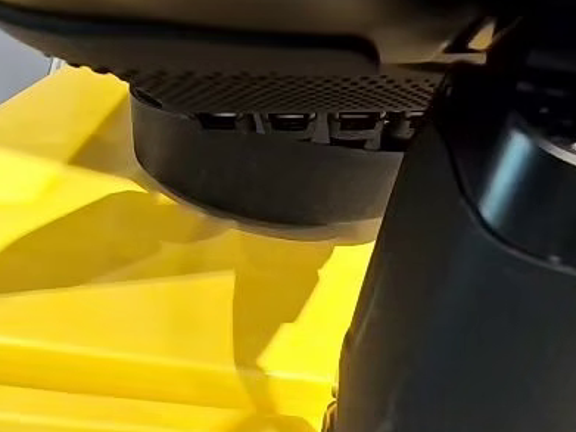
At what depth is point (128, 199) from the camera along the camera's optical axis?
0.172 metres

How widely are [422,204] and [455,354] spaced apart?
0.078 feet

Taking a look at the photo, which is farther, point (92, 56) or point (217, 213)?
point (217, 213)

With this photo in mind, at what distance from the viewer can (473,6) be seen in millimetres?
56

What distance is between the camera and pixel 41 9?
60 mm

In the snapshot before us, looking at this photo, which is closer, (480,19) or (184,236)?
(480,19)

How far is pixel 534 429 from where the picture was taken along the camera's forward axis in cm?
6.8

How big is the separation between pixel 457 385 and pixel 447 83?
0.156 feet

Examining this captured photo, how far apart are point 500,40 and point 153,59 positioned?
0.168ft

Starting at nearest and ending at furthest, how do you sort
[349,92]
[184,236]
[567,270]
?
1. [567,270]
2. [349,92]
3. [184,236]

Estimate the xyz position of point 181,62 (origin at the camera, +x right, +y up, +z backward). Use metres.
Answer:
(-0.016, 0.023, -0.068)

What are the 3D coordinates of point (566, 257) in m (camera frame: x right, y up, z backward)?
(0.037, -0.006, -0.055)

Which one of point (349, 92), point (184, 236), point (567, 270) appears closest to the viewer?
point (567, 270)

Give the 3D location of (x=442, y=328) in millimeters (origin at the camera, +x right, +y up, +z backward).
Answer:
(24, -17, -66)

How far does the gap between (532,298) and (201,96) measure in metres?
0.065

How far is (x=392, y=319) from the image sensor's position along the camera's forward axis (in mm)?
74

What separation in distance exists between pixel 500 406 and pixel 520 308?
0.060 ft

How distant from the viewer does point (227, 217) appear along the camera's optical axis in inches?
6.44

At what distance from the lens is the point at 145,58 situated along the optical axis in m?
0.067

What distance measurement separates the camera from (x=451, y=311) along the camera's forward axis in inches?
2.55

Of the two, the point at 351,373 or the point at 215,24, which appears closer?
the point at 215,24

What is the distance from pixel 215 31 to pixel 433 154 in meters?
0.036

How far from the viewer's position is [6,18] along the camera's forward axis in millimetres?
63
